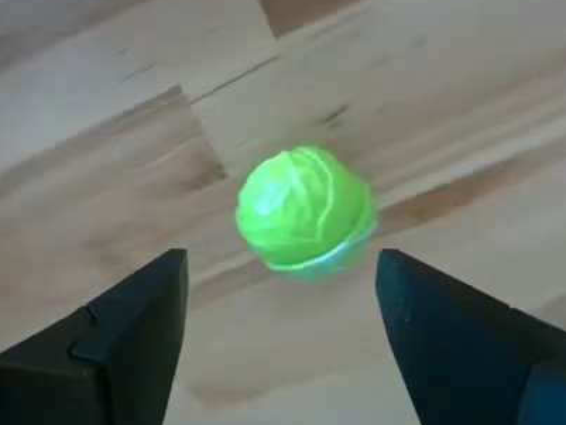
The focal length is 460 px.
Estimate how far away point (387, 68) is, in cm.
17.6
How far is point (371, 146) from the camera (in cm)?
19.1
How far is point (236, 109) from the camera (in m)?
0.18
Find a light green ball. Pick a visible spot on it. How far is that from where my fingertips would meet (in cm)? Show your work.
Where the fingertips would meet: at (293, 273), depth ~ 11.0 cm
Light green ball: at (305, 216), depth ~ 15.8 cm
Ahead = object depth - fingertip depth = 15.8 - 11.0 = 4.8 cm
Right of the fingertips ~ 0.9 cm
Down from the fingertips ~ -1.1 cm
Distance = sqrt(ahead**2 + right**2 + down**2) = sqrt(4.8**2 + 0.9**2 + (-1.1)**2) = 5.0 cm
